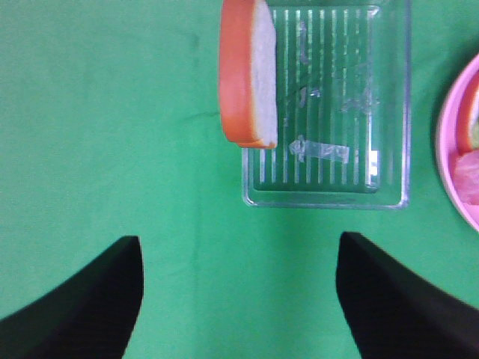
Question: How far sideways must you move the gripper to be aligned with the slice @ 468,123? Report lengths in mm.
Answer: Right by 201 mm

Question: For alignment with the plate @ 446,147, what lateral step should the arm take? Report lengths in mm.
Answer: Right by 184 mm

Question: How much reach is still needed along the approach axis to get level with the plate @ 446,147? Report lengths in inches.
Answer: 8.0 in

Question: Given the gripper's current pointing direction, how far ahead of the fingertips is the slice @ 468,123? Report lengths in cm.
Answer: 20.7 cm

